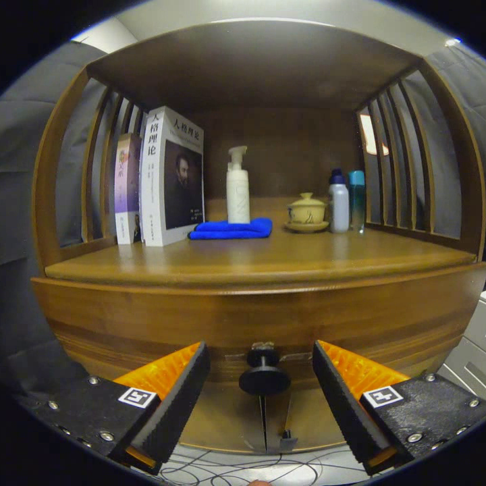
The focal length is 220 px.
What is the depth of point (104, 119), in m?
0.250
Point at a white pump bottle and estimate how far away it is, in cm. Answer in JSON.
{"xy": [237, 176], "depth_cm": 39.0}
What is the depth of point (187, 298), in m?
0.156
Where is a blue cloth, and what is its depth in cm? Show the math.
Position in the image: (214, 230)
Edges: (193, 230), (271, 227)
Size in pixels = √((271 − 193)² + (230 − 227)²) = 78 px
True size ≈ 13.3 cm
Distance from the camera = focal length × true size / size in pixels = 220 × 13.3 / 78 = 37.5 cm
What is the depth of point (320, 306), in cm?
16.1
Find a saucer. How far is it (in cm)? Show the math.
Position in the image: (298, 227)
Edges: (285, 227), (327, 226)
Size in pixels = √((327 − 285)² + (227 − 226)²) = 42 px
True size ≈ 7.7 cm
Distance from the camera = focal length × true size / size in pixels = 220 × 7.7 / 42 = 40.3 cm
